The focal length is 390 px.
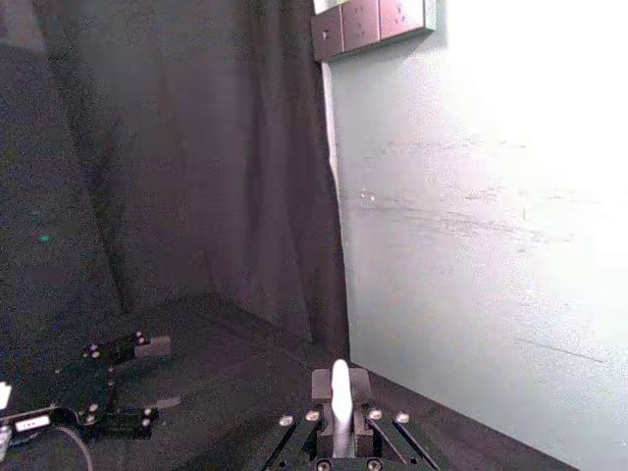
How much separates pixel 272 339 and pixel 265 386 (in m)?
0.126

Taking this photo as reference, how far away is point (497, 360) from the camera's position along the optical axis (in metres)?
0.706

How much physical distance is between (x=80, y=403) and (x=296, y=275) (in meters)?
0.617

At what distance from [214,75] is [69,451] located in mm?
657

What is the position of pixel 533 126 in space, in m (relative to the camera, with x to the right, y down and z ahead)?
(0.331, -0.166, 0.578)

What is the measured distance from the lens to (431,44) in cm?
66.0

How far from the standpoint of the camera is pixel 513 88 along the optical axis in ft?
1.918

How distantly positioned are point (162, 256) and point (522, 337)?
703 mm

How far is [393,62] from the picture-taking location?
718mm

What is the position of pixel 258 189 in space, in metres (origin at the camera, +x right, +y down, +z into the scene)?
(-0.121, -0.102, 0.852)

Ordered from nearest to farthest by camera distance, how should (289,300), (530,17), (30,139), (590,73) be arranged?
1. (590,73)
2. (530,17)
3. (30,139)
4. (289,300)

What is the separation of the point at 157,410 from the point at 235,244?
0.550 m

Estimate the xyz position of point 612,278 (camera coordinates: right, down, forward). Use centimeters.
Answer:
(42.9, 6.0, 54.8)

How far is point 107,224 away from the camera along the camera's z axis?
2.390 feet

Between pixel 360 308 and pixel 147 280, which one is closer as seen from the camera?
pixel 147 280

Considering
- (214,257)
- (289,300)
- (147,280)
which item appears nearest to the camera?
(147,280)

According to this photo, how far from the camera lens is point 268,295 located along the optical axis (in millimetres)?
913

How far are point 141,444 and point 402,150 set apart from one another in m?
0.629

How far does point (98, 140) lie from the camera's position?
691 millimetres

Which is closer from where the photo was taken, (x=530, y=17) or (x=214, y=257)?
(x=530, y=17)

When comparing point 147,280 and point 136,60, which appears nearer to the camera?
point 136,60

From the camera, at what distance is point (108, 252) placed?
742mm

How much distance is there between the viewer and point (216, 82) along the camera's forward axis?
2.515 ft
